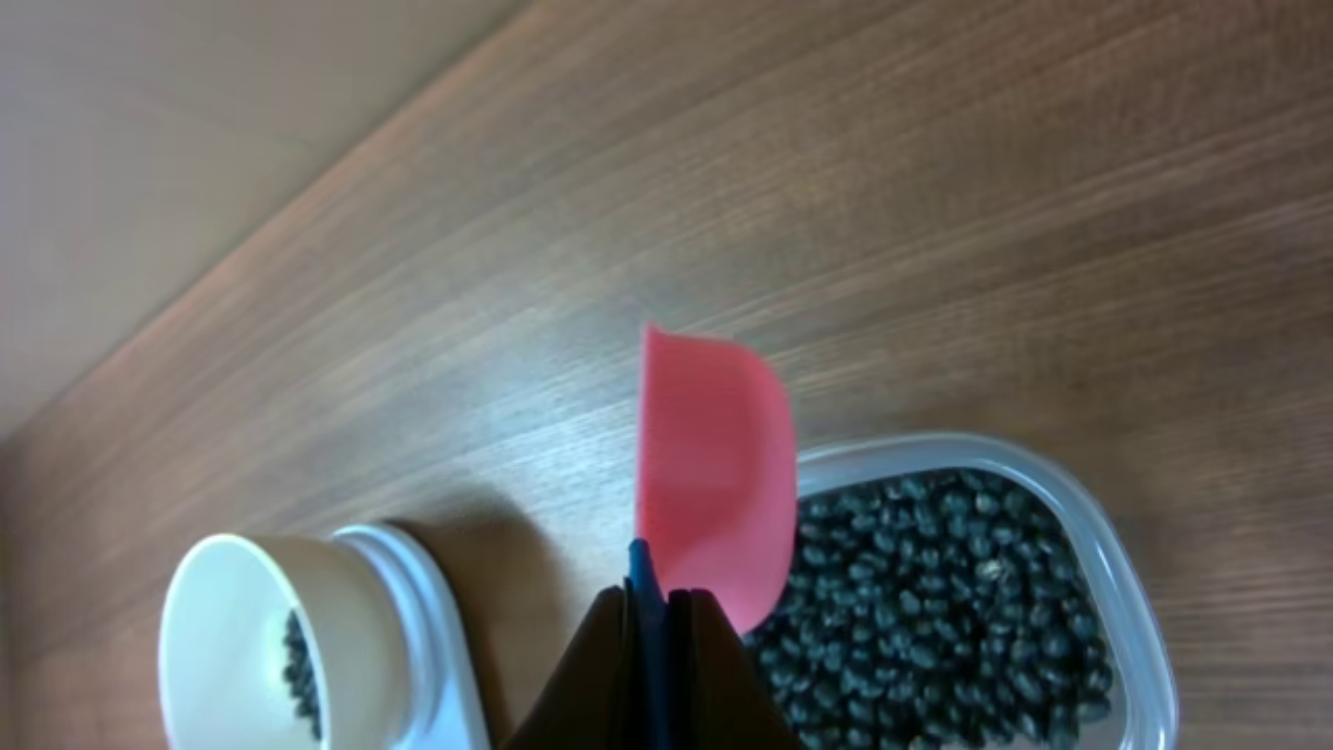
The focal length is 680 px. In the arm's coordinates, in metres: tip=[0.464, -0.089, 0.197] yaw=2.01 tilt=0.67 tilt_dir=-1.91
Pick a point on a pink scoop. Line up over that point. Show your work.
Pink scoop: pixel (715, 509)
Going straight down, the gripper lands at: (762, 561)
Error right in the picture ≈ -0.007 m
Error up in the picture ≈ 0.010 m
Picture right, in the arm's axes = (cos(yaw), sin(yaw)) = (cos(2.01), sin(2.01)) = (-0.425, 0.905)
Picture up, in the arm's axes = (-sin(yaw), cos(yaw)) = (-0.905, -0.425)
Move = error right × picture right + error up × picture up = -0.007 × (-0.425, 0.905) + 0.010 × (-0.905, -0.425) = (-0.006, -0.011) m
New position = tip + move = (0.464, -0.089) + (-0.006, -0.011) = (0.458, -0.100) m
Distance to move = √((-0.006)² + (-0.011)²) = 0.013 m
Lined up already (within 0.02 m)? 0.013 < 0.02, so yes
